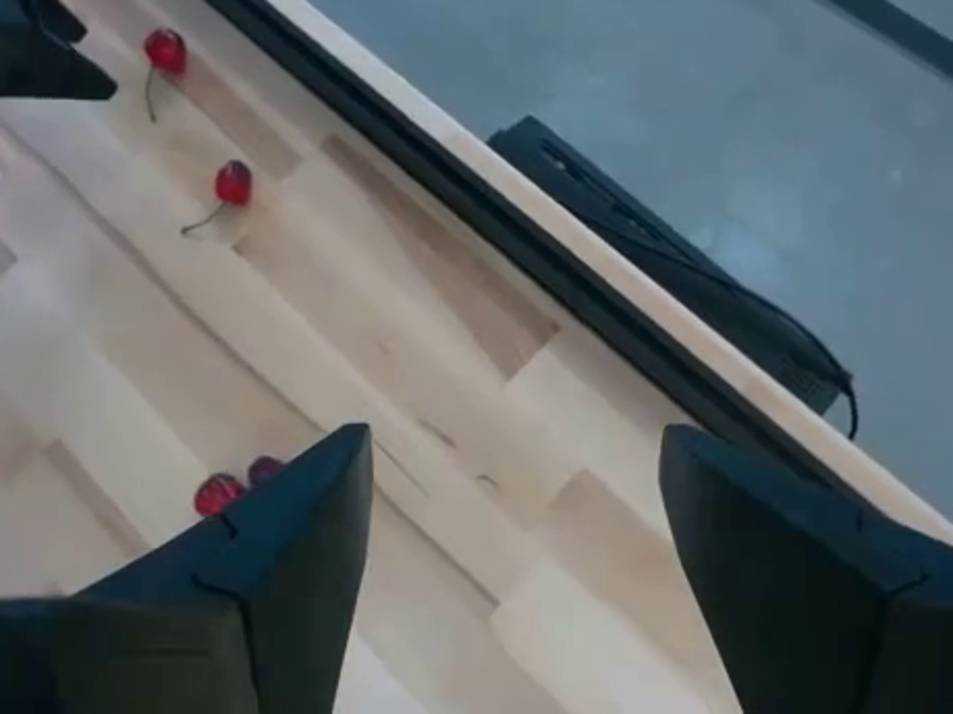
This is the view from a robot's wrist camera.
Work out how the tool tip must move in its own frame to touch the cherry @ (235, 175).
left by 5.5 inches, up by 0.3 inches, forward by 10.9 inches
